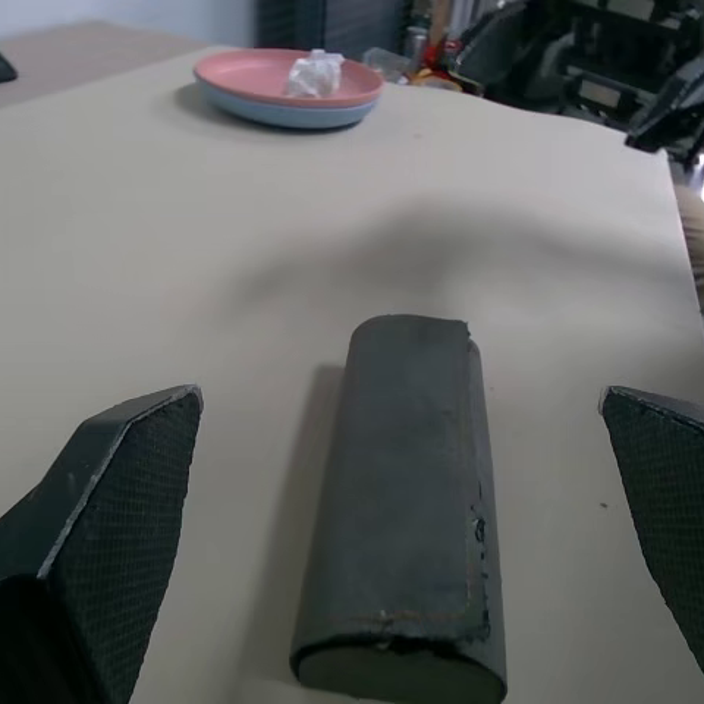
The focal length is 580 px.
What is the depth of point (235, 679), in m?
0.166
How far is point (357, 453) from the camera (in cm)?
20.5
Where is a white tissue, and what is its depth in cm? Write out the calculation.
Pixel: (313, 77)
Edges: (290, 72), (341, 75)
Size in the image = √((341 − 290)² + (75 − 72)²) = 51 px
Real size ≈ 5.1 cm
Distance from the camera = focal length × real size / size in the image = 580 × 5.1 / 51 = 58.0 cm
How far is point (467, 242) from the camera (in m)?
0.405
